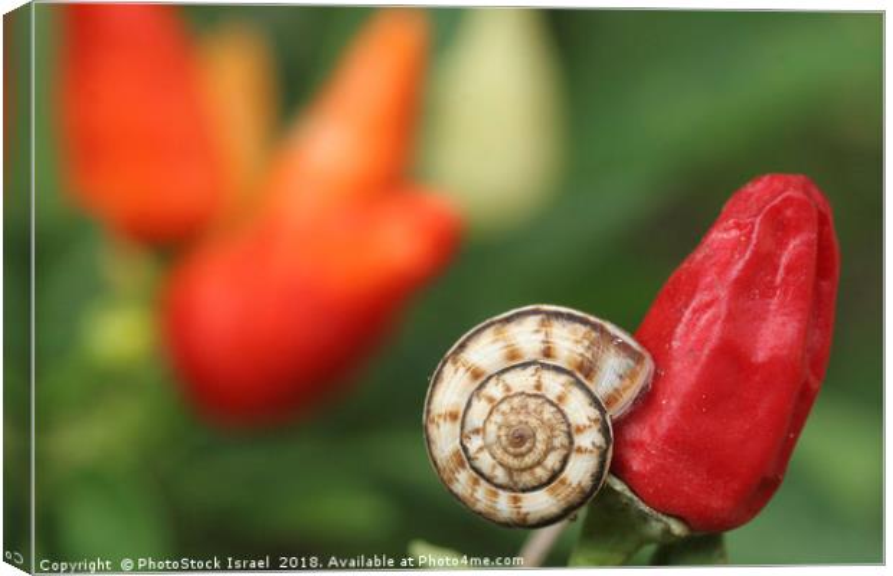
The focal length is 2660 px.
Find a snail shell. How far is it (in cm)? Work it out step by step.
Position in the image: (530, 412)
Edge pixels: (461, 498), (605, 323)
Span in pixels = sqrt((605 - 461)^2 + (498 - 323)^2) = 227 px
Real span: about 1.3 cm
Distance from the camera = focal length * real span / span in pixels = 2660 * 1.3 / 227 = 15.2 cm
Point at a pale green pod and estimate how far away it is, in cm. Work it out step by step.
Position in the image: (496, 118)
Edge pixels: (493, 231), (501, 9)
Span in pixels = sqrt((501 - 493)^2 + (231 - 9)^2) = 222 px
Real span: about 1.7 cm
Distance from the camera = focal length * real span / span in pixels = 2660 * 1.7 / 222 = 20.4 cm
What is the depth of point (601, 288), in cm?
20.6
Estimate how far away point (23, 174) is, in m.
0.191
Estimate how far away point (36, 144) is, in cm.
19.1
